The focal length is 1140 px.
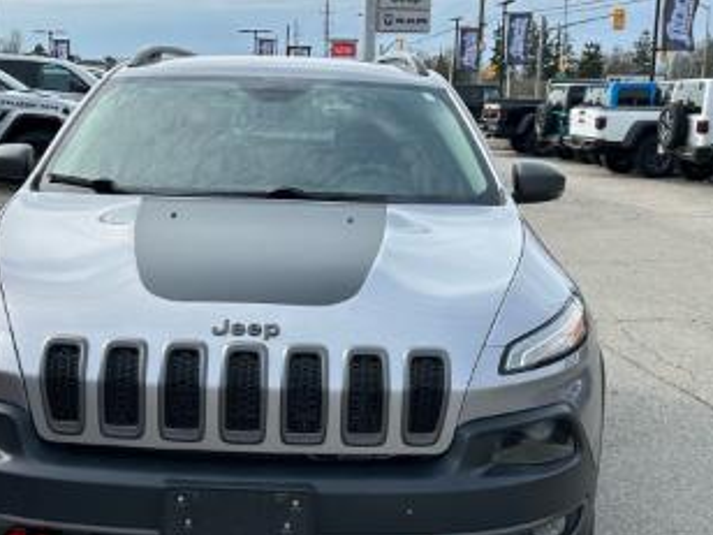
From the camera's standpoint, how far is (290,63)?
16.3 ft

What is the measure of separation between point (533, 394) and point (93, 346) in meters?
1.10

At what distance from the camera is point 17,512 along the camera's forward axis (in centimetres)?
268

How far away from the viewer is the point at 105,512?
2.63 m

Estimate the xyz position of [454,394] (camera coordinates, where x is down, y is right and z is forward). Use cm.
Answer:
(31, 24, 277)

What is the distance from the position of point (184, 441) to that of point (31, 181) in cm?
169

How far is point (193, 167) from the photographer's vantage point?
4031mm

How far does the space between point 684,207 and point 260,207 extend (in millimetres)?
15370

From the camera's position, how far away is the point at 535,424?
286 centimetres

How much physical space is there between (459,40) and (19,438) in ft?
246

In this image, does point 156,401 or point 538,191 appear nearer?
point 156,401

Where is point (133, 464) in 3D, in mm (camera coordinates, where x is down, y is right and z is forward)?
(473, -538, 2701)

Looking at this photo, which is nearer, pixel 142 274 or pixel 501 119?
pixel 142 274

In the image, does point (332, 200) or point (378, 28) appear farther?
point (378, 28)

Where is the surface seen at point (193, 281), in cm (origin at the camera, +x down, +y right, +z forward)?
(4, -43, 296)

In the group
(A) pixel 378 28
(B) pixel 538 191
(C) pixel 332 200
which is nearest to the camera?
(C) pixel 332 200

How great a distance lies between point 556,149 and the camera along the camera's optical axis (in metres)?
31.5

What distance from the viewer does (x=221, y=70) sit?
4.70 meters

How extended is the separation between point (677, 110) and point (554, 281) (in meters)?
20.4

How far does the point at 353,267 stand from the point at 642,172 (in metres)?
23.3

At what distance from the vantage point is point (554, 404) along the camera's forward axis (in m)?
2.91

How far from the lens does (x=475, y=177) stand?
13.7 feet

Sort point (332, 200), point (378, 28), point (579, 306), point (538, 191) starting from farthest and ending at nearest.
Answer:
point (378, 28) > point (538, 191) > point (332, 200) > point (579, 306)
